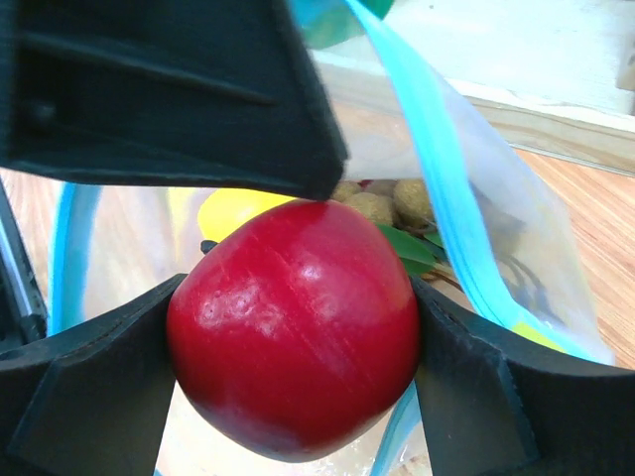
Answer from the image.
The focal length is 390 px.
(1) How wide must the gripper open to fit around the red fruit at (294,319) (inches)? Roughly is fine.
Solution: 3 inches.
